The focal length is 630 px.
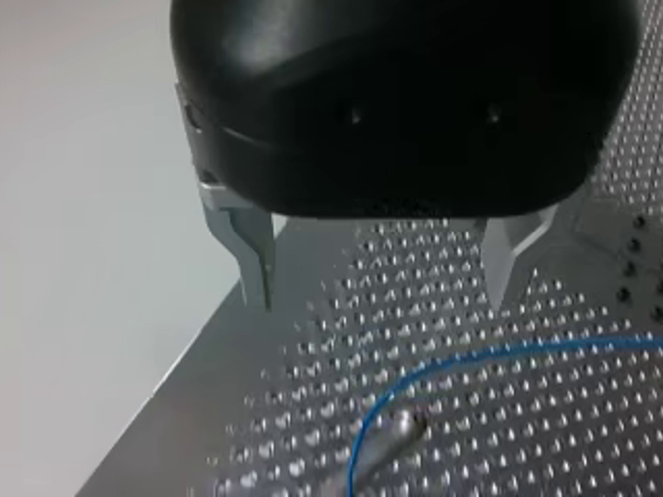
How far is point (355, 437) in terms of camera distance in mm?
374

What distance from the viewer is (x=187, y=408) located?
1.177 feet

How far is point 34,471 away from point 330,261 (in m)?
0.221

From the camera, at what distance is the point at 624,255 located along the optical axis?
0.526 meters

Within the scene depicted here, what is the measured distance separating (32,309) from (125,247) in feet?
0.232

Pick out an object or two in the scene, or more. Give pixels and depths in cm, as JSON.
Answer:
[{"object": "slim metal post", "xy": [396, 429], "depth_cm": 38.6}]

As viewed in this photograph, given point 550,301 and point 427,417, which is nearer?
point 427,417

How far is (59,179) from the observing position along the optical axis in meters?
0.437

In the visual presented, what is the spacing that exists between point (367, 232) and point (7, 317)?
9.58 inches

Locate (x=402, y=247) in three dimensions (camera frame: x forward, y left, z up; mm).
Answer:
(469, -53, 1)

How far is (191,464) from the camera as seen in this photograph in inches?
13.47

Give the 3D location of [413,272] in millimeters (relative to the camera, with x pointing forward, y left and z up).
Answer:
(459, -60, -17)

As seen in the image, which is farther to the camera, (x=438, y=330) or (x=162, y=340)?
(x=438, y=330)

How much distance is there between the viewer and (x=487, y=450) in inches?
15.50

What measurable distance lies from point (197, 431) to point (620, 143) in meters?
0.488

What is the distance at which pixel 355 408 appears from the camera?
1.266ft

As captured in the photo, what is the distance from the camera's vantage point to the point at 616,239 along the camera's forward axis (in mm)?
536

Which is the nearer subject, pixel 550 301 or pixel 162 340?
pixel 162 340
